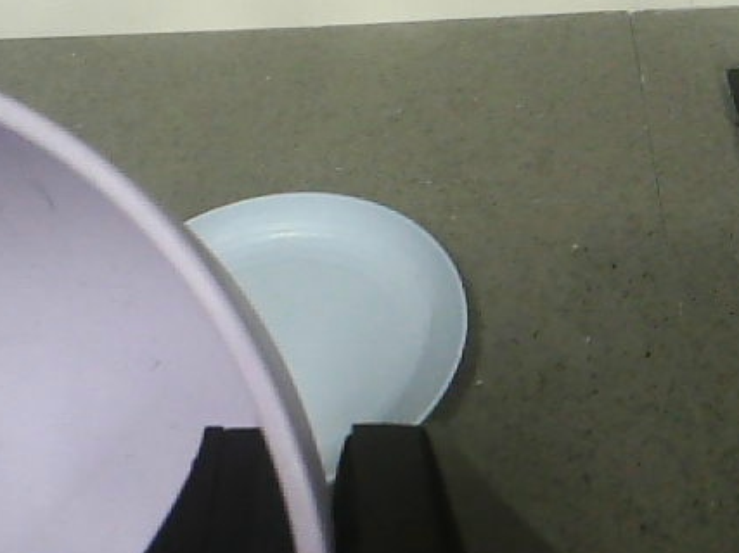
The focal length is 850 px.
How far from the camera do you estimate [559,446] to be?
1.437 ft

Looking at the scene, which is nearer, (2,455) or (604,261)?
(2,455)

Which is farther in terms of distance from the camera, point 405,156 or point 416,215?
point 405,156

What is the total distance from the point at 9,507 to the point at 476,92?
572 millimetres

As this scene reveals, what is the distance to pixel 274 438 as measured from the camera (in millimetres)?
96

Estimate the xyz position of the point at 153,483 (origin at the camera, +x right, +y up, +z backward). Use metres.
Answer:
(-0.038, -0.037, -0.150)

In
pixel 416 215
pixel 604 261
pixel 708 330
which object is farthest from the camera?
pixel 416 215

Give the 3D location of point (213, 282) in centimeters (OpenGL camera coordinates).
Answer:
(-1.9, -0.1, -10.4)

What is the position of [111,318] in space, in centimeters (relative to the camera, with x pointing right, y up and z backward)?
(-4.3, -0.7, -14.3)

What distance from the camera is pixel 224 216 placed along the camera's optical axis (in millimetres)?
548

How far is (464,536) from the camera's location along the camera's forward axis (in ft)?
0.296

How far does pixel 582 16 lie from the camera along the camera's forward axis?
740mm

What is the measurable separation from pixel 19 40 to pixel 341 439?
60.6 centimetres

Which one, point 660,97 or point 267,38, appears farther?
point 267,38

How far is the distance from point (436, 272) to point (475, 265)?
42 mm

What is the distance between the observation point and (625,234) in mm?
544

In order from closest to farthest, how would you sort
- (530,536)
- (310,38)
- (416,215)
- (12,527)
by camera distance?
(530,536) → (12,527) → (416,215) → (310,38)

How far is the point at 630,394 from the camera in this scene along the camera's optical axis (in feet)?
1.502

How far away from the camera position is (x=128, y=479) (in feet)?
0.498

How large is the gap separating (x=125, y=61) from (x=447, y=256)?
431 mm

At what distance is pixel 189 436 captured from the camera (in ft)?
0.475

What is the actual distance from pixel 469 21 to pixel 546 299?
0.344 meters

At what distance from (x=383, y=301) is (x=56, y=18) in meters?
0.513
